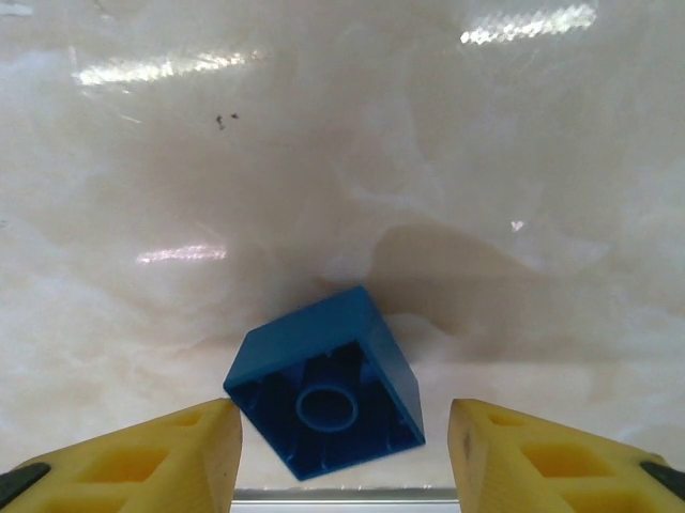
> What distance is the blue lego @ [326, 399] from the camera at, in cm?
Roughly 9.1 centimetres.
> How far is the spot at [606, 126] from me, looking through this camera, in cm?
7.8 centimetres, roughly.
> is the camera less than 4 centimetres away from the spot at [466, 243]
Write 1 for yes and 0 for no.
0
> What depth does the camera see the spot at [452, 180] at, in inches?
I'd estimate 3.3 inches.
